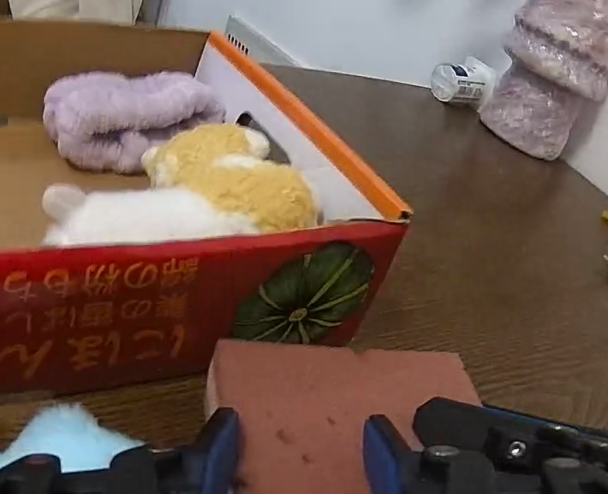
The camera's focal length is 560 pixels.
Q: Identify whichever of the red box at (7, 314) and the pink sponge at (314, 411) lies farther from the camera.
A: the pink sponge
Q: What's the range from the camera to the spot at pixel (276, 112), in mm?
A: 280 mm
Q: Give me the depth of the table at (530, 255). (in mm)
A: 387 mm
Q: The spot at pixel (42, 155) — depth, in mm?
A: 292 mm
Q: Which sits further from the lens, the spot at pixel (537, 253) or the spot at pixel (68, 422)?
A: the spot at pixel (537, 253)
Q: Compare the depth of the spot at pixel (372, 225) and the spot at pixel (456, 76). Which is farther?
A: the spot at pixel (456, 76)
Q: Q: distance between the pink sponge at (314, 411) and the spot at pixel (537, 253), in mm?
A: 288 mm
